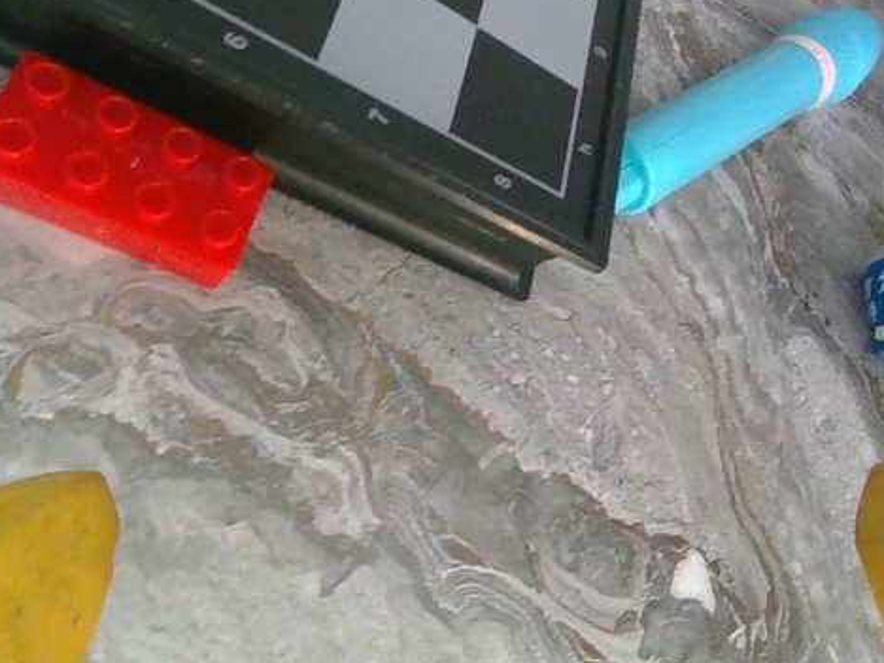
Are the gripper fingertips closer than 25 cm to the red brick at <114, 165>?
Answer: yes
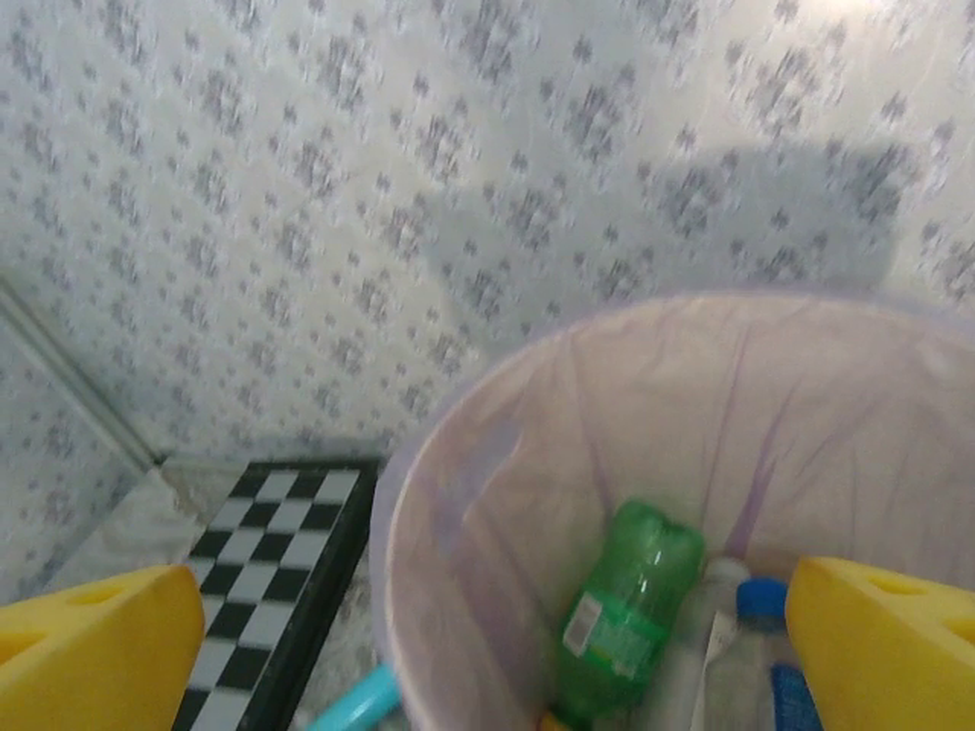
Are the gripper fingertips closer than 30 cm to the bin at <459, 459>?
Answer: yes
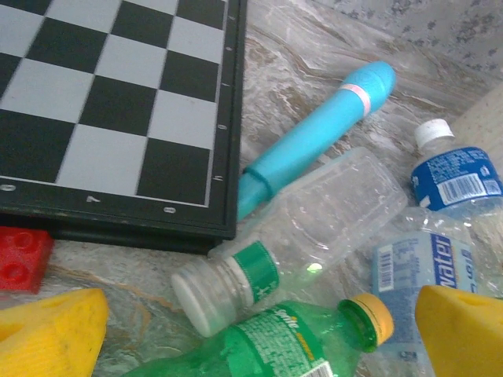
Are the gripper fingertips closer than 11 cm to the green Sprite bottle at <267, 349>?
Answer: yes
